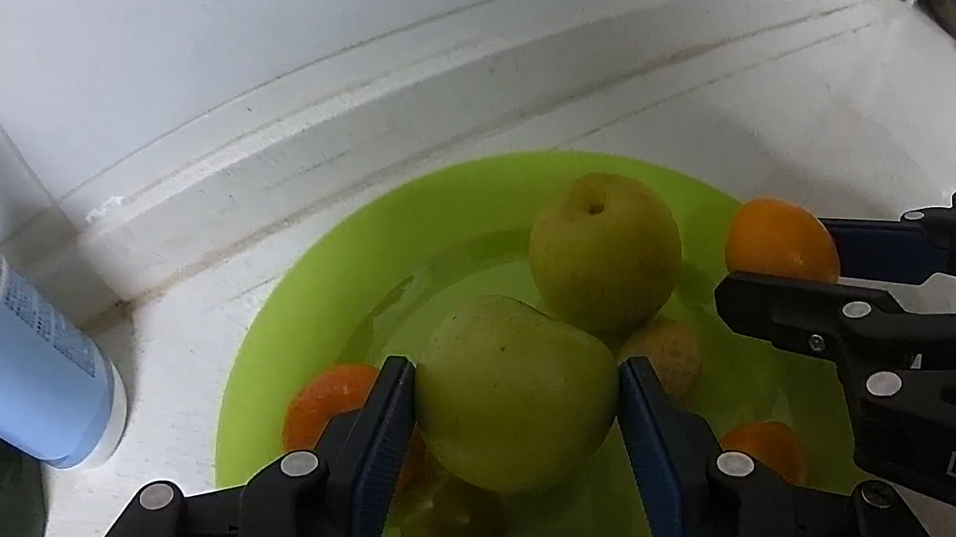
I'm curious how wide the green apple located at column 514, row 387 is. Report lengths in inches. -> Just about 1.7 inches.
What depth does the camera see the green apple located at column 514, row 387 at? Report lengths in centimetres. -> I'd say 9.7 centimetres.
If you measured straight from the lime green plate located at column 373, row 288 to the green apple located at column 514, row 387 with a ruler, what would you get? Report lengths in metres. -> 0.098 metres or so.
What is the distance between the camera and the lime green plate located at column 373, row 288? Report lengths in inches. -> About 7.1 inches.
